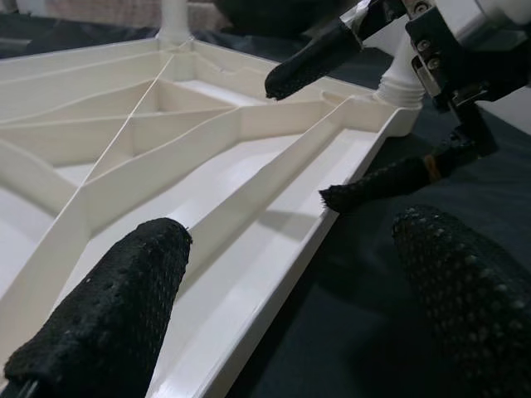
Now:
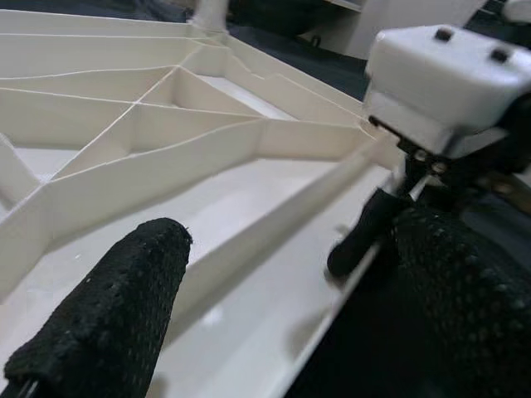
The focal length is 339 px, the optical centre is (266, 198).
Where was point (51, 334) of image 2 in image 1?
on the gripper
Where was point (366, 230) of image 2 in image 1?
moved
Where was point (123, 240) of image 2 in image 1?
on the gripper
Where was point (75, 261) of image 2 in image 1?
hidden
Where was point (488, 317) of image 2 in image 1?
on the gripper
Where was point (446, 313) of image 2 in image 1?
on the gripper
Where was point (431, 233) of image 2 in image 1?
on the gripper
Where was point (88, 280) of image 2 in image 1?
on the gripper
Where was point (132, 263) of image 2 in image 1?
on the gripper
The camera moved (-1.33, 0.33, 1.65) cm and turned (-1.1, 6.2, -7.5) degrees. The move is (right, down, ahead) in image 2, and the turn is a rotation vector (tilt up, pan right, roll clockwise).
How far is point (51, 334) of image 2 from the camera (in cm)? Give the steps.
In image 1: it moves with the camera, so can't triangulate
Estimated depth: about 5.4 cm
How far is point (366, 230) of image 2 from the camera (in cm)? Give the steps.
In image 1: it moved, so can't triangulate
Estimated depth: about 18.8 cm
